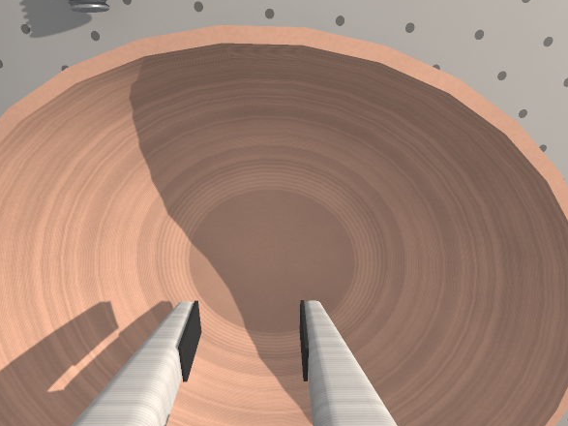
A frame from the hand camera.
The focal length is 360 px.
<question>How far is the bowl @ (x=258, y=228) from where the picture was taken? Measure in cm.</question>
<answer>Its depth is about 15.2cm.</answer>
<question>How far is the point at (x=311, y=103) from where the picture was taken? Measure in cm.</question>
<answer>Its depth is about 10.6cm.</answer>
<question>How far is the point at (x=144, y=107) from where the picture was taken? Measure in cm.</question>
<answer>Its depth is about 9.9cm.</answer>
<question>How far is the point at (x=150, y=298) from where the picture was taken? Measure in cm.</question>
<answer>Its depth is about 15.8cm.</answer>
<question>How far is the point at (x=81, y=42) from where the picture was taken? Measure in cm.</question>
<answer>Its depth is about 12.9cm.</answer>
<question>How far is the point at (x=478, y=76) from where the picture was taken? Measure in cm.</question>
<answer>Its depth is about 13.1cm.</answer>
